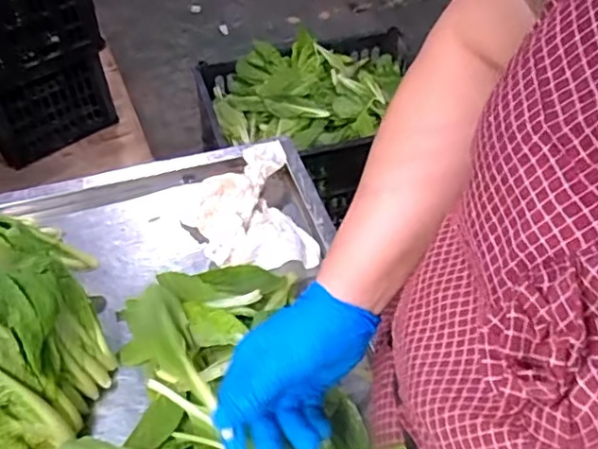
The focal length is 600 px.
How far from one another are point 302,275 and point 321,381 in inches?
6.12

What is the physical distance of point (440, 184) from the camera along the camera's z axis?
0.424m

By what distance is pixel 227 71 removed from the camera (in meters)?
1.171

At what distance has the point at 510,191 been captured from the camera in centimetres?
27.9

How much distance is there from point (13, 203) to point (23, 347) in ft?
0.780

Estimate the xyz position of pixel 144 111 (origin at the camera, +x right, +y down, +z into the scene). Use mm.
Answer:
(-450, -329, 1696)

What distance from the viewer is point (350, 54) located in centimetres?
123.9

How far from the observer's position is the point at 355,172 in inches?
42.36

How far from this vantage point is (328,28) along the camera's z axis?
2.020 m

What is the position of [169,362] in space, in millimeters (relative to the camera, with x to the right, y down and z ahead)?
(-113, 120, 515)

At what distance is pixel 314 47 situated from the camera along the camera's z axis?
118.8cm

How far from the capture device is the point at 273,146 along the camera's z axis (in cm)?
68.6

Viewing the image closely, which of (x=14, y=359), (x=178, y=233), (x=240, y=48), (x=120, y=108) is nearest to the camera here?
(x=14, y=359)

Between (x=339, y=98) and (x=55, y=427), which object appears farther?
(x=339, y=98)

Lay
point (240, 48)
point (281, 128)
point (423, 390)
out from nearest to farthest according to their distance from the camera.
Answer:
point (423, 390)
point (281, 128)
point (240, 48)

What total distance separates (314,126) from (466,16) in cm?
66.2

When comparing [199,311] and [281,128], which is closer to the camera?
[199,311]

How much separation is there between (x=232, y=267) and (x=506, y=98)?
0.382m

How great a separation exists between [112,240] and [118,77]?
3.645 ft

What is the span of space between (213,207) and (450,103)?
1.006 feet

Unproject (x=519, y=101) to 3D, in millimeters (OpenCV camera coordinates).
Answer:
(97, -55, 274)

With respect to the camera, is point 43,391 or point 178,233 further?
point 178,233

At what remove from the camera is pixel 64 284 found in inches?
19.71
